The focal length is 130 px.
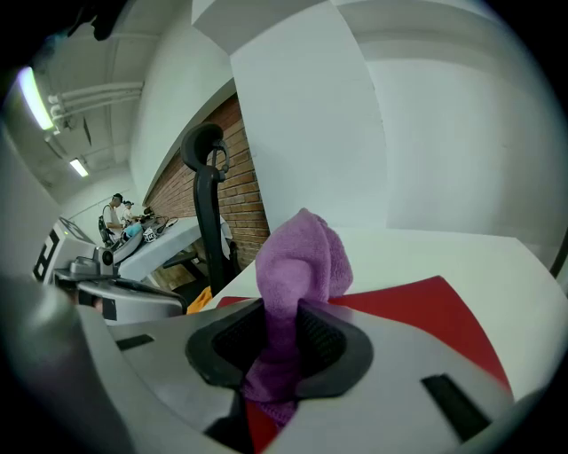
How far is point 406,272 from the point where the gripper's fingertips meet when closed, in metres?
0.230

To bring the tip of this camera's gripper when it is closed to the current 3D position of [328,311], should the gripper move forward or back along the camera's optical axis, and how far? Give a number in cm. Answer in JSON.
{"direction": "back", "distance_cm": 3.3}

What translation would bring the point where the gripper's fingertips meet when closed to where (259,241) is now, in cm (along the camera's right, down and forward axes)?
(-16.2, 2.5, 79.2)

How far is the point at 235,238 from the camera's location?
1022mm

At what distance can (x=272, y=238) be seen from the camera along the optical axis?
10.1cm

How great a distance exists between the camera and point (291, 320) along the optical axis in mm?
85

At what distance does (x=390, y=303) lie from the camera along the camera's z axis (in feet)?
0.327

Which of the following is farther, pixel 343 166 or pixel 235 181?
pixel 235 181

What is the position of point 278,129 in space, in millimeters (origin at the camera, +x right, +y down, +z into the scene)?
(-18, -295, 340)

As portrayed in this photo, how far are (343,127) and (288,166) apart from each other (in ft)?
0.605

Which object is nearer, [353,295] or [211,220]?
[353,295]

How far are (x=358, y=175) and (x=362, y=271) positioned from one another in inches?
9.10

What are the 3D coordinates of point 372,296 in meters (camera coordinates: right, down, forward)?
(0.089, 0.067, 0.113)

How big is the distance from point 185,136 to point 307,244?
1.347 feet

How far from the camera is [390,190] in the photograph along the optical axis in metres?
0.271

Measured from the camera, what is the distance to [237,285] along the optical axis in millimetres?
238

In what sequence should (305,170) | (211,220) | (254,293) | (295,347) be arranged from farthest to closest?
(305,170)
(211,220)
(254,293)
(295,347)

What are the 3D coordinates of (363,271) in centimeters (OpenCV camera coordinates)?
(13.9, 7.4, 21.1)

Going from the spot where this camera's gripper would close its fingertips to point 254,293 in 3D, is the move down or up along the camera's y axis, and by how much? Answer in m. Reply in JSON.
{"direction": "down", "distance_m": 0.056}

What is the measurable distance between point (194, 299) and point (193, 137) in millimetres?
711

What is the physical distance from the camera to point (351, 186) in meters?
0.317

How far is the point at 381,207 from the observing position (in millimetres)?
297

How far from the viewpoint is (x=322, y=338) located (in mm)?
63

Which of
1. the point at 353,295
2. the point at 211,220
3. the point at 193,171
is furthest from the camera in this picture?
the point at 193,171

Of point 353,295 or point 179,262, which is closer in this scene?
point 353,295

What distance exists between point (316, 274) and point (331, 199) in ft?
1.012

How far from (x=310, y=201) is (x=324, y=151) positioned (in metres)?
0.148
